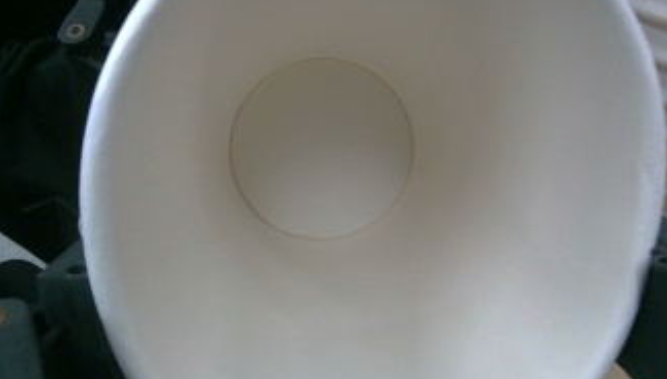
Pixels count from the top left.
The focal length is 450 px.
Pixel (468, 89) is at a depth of 0.095 m.
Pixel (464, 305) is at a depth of 0.092 m.
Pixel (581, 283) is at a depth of 0.076 m.
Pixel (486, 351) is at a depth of 0.083 m.
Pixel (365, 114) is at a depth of 0.131 m.
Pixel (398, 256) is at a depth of 0.119 m.
